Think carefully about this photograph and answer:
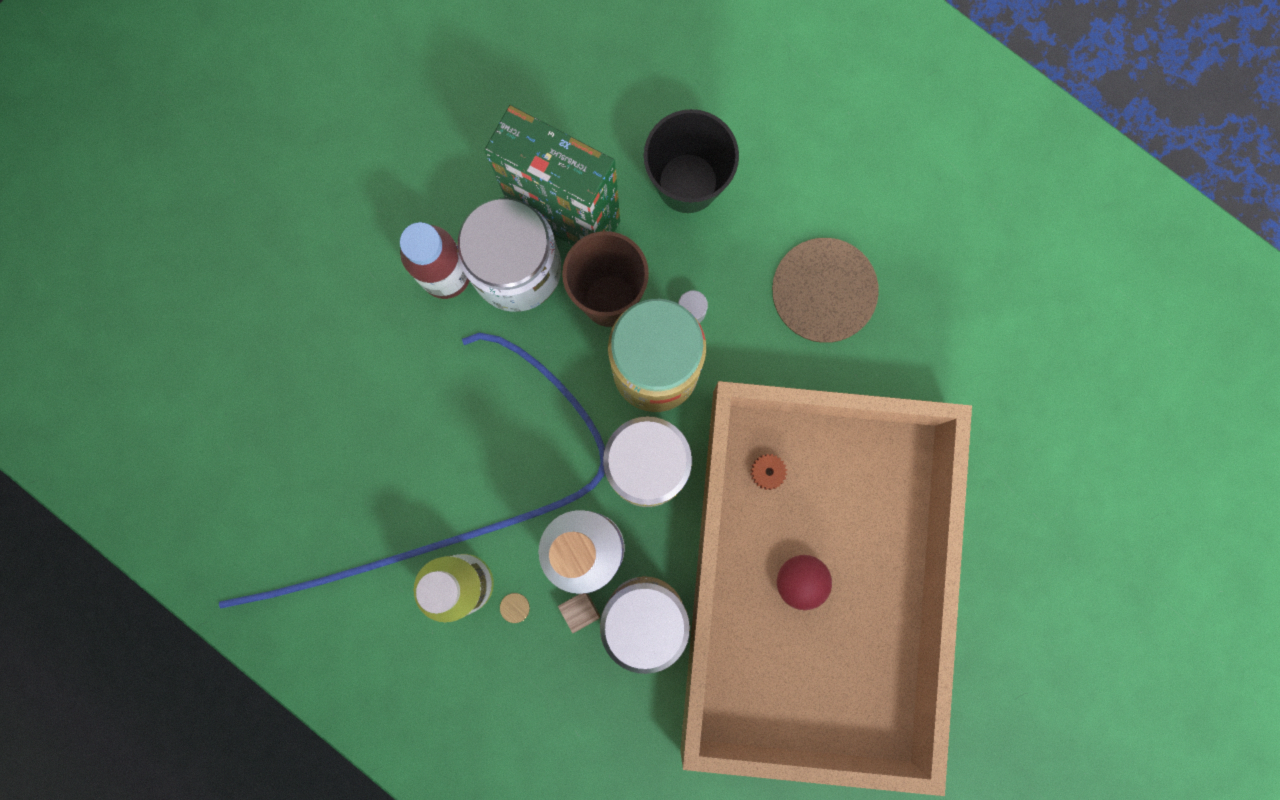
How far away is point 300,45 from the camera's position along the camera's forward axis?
1069 millimetres

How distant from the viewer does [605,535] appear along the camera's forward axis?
867 millimetres

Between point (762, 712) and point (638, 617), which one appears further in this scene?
point (762, 712)

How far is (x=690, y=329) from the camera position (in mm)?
888

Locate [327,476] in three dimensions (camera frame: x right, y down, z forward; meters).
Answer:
(-0.264, 0.065, 1.031)

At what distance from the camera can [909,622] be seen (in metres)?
1.013

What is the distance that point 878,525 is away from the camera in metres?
1.021

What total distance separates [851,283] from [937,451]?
159 millimetres

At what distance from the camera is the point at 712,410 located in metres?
1.016

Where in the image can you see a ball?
(804,582)

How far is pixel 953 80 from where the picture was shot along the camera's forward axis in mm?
1063

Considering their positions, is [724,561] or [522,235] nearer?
[522,235]

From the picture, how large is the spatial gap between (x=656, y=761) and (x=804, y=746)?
122 millimetres

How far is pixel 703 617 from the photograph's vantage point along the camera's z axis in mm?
943

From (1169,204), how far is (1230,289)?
0.292 ft

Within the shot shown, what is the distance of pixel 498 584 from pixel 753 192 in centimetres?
39.9

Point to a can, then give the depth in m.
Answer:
[647,461], 0.908 m

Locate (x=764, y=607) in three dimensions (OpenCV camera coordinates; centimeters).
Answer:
(10.4, 17.3, 101.5)
